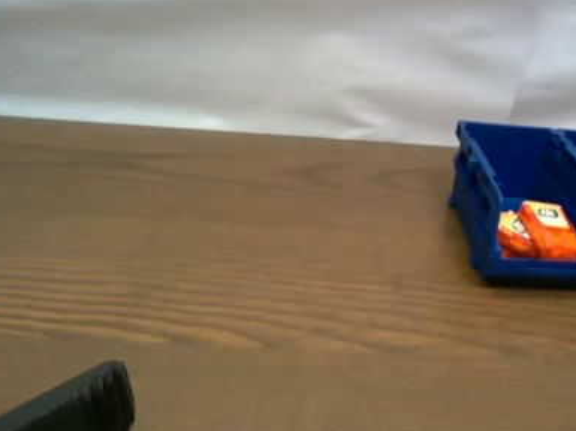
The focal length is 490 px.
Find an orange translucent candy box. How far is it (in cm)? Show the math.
Pixel: (561, 246)
Edges: (536, 202), (567, 259)
Size in the image = √((567 − 536)² + (259 − 202)²) = 65 px
True size ≈ 5.3 cm
Depth = focal length × true size / size in the image = 490 × 5.3 / 65 = 40.0 cm
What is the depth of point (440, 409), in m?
0.290
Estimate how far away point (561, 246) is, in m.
0.377
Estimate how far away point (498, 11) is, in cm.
51.7
